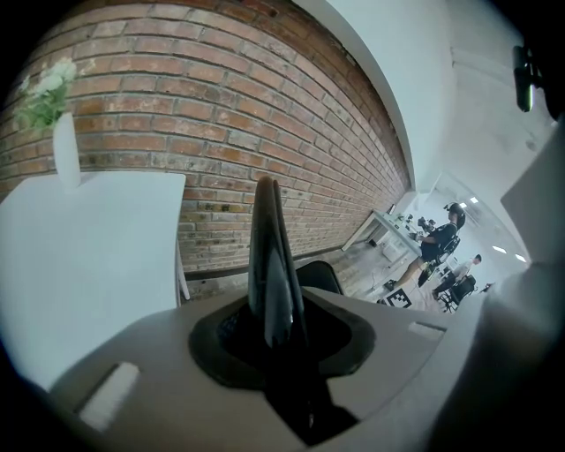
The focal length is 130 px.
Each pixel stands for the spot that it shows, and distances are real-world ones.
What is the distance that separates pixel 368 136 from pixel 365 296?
1.66 metres

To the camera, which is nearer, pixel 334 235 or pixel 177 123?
pixel 177 123

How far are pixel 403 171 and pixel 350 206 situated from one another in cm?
104.2

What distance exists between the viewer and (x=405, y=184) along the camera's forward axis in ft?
5.62

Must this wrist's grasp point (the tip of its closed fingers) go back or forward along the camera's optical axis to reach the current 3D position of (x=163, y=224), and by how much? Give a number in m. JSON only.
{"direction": "forward", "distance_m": 0.111}

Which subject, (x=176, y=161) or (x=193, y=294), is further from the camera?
(x=193, y=294)

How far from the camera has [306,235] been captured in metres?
1.12

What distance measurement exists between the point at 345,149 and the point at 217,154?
66.0 centimetres

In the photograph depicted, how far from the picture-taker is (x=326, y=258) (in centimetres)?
161.2

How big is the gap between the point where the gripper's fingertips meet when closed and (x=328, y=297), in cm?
3.5

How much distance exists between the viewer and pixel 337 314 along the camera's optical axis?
65 mm

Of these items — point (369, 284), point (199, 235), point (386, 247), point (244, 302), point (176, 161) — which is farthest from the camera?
point (386, 247)

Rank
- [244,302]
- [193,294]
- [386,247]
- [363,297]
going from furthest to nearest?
[386,247], [363,297], [193,294], [244,302]

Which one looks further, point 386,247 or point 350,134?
point 386,247

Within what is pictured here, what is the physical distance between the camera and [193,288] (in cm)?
74.6

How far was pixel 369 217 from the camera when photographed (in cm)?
159.6

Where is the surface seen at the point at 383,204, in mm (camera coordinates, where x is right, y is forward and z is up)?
(1454, 1665, 269)

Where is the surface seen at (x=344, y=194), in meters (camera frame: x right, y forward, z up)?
(0.475, 0.970, 0.220)

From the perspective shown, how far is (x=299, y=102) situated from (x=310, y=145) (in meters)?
0.19

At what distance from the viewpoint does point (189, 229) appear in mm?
544

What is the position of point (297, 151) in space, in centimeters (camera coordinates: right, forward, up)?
(5.9, 54.7, 31.7)

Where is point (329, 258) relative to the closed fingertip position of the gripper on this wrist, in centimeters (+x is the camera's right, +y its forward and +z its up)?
(59.2, 154.0, -40.8)

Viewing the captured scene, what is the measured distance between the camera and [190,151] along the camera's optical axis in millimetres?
354

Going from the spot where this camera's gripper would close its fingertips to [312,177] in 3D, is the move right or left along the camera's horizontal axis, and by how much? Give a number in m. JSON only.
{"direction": "right", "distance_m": 0.148}

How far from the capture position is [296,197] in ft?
2.45

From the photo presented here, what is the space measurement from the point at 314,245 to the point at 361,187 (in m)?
0.73

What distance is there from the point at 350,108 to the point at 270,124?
425 mm
